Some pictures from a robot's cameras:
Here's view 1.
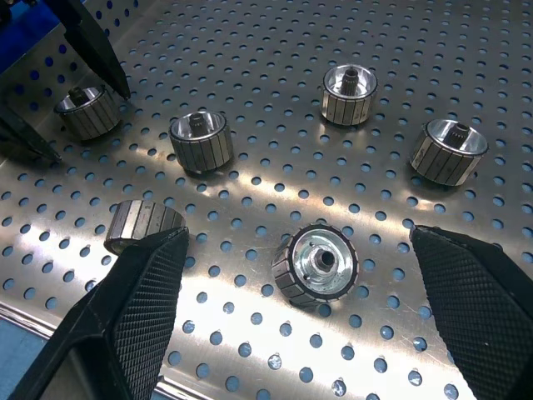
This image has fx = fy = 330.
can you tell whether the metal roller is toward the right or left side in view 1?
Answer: Right.
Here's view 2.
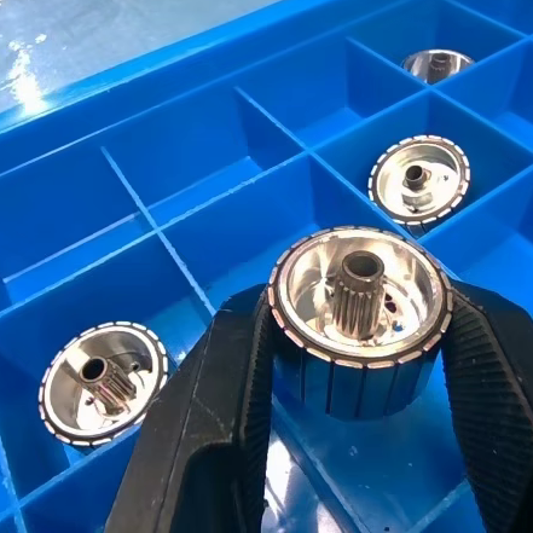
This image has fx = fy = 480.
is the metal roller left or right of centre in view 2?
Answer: Right.
